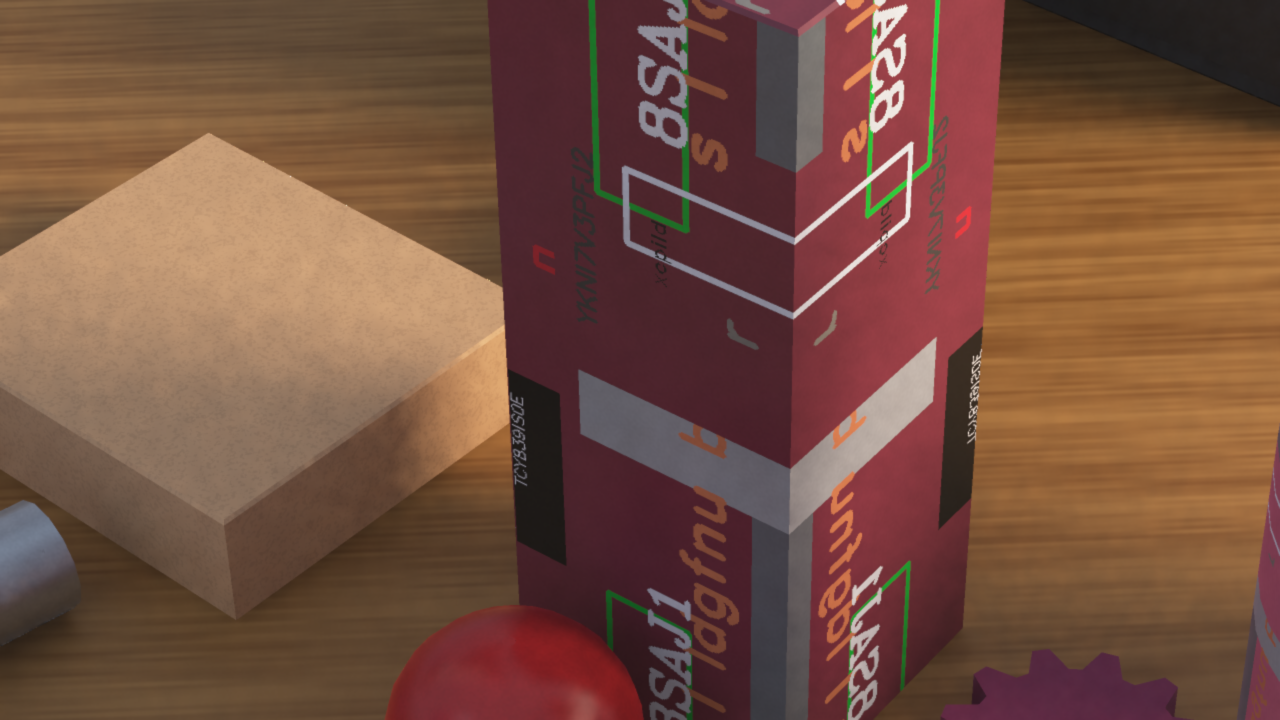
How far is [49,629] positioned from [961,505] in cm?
20.6

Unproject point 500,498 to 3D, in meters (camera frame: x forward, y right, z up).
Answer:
(0.737, -0.033, -0.033)

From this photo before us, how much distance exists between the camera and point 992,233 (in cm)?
81.7

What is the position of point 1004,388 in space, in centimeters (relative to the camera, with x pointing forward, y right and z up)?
(76.7, 8.9, -0.7)

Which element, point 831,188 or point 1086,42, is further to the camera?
point 1086,42

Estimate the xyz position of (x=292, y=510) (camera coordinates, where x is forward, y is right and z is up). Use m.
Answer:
(0.704, -0.078, -0.034)

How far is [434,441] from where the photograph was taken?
2.416 feet

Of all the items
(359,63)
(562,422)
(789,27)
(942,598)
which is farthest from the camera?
(359,63)

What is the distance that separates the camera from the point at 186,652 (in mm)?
698

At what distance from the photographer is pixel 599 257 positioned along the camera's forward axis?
1.973ft

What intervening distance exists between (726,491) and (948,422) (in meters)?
0.061

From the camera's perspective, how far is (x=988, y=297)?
2.609 feet

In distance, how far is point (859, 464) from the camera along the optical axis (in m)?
0.623

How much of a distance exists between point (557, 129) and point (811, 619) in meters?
0.116

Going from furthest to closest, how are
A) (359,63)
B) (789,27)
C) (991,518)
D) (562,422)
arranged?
1. (359,63)
2. (991,518)
3. (562,422)
4. (789,27)

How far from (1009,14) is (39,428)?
0.322m

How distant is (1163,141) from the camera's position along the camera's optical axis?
84.8 cm

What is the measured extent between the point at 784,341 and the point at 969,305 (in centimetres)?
7.0

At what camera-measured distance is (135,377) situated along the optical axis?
2.385 ft

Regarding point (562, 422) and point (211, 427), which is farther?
point (211, 427)

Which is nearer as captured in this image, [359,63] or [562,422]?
[562,422]

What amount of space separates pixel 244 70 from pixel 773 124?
358mm

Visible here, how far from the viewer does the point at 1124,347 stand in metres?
0.778
